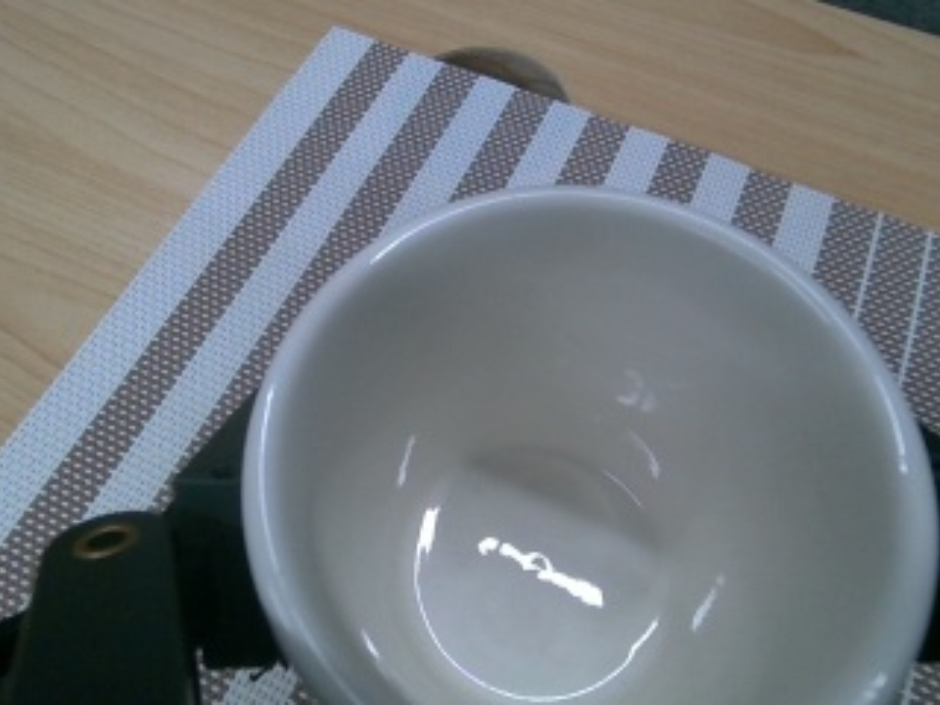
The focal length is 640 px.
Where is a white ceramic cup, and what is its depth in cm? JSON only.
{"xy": [591, 492], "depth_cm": 10.5}
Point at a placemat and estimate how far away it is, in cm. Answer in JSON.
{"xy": [386, 136], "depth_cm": 17.2}
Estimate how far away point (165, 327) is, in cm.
14.9
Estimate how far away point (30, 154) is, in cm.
16.9
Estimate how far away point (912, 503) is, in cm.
6.7
